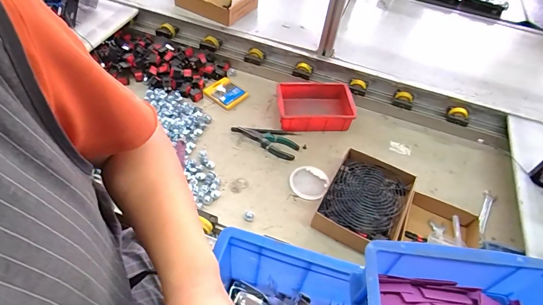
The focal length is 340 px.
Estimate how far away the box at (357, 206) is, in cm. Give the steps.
Edges: (386, 162), (348, 246)
Physical size ≈ 19.9 cm
Apparent size = √((386 − 348)² + (246 − 162)²) = 92 px
Distance = focal length × physical size ÷ apparent size = 340 × 19.9 ÷ 92 = 73.5 cm
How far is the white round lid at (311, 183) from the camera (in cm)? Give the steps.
Edges: (289, 183), (329, 183)
Physical size ≈ 9.4 cm
Apparent size = 329 − 289 = 40 px
Distance = focal length × physical size ÷ apparent size = 340 × 9.4 ÷ 40 = 79.9 cm
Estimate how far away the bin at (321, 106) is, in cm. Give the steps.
Edges: (277, 106), (355, 106)
Physical size ≈ 21.0 cm
Apparent size = 355 − 277 = 78 px
Distance = focal length × physical size ÷ apparent size = 340 × 21.0 ÷ 78 = 91.5 cm
